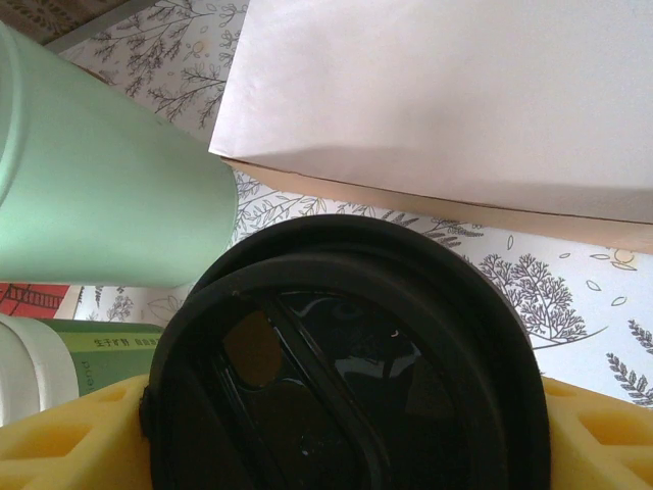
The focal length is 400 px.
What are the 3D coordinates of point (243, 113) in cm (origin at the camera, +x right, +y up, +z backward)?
(-4.3, 6.6, -20.0)

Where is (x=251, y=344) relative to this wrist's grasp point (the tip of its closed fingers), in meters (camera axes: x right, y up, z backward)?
(-0.017, 0.016, 0.013)

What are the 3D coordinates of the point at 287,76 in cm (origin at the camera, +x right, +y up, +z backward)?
(-2.2, 8.6, -20.3)

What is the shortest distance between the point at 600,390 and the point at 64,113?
10.12 inches

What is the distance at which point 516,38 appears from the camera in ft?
0.59

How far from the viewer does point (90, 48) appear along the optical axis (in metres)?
0.33

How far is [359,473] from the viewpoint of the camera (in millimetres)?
71

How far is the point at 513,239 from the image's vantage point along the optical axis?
20.3 centimetres

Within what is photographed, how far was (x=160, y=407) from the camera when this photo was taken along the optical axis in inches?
3.22

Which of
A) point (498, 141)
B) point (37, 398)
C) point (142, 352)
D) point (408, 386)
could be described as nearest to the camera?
point (408, 386)

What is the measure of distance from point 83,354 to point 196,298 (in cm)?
13.1

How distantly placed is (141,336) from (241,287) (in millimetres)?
172

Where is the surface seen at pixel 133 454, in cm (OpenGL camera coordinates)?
(-3.9, -4.1, -7.7)

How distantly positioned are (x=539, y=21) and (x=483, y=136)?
0.188ft

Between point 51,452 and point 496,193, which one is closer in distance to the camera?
point 51,452

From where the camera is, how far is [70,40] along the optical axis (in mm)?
346

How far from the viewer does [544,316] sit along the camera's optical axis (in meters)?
0.19

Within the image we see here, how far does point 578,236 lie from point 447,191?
0.07 meters

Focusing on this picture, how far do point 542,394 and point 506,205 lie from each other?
116mm

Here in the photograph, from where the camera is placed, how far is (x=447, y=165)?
182 millimetres

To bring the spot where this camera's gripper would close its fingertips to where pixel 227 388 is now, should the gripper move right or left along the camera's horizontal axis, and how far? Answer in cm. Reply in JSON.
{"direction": "left", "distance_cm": 2.2}

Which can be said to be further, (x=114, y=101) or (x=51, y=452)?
(x=114, y=101)

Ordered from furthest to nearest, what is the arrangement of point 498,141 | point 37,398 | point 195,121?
point 195,121
point 498,141
point 37,398

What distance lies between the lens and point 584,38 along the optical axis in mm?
170

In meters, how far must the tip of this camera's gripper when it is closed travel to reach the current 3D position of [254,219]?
0.17

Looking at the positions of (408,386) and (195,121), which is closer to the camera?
(408,386)

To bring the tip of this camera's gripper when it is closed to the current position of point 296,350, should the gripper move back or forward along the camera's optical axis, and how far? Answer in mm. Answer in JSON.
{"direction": "back", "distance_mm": 19}
